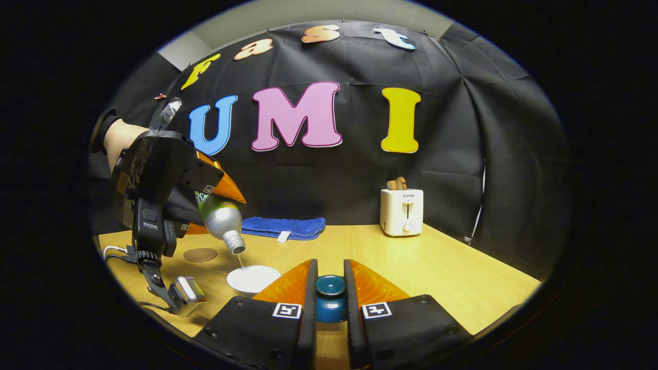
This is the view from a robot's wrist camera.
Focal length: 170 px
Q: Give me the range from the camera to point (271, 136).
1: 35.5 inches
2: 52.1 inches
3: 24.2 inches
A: 3
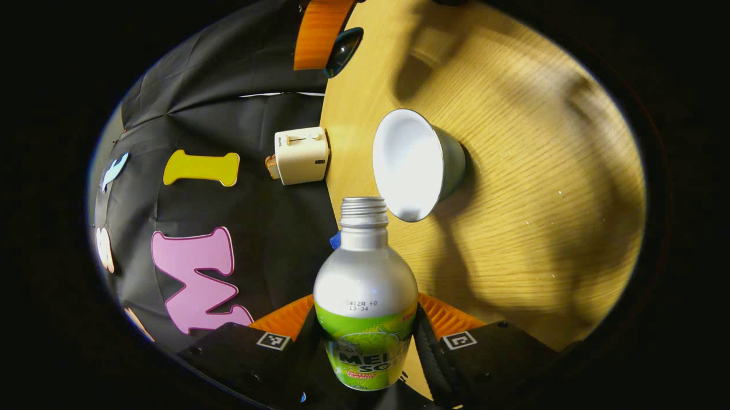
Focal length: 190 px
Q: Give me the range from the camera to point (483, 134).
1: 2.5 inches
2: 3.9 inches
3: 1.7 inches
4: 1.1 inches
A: 2
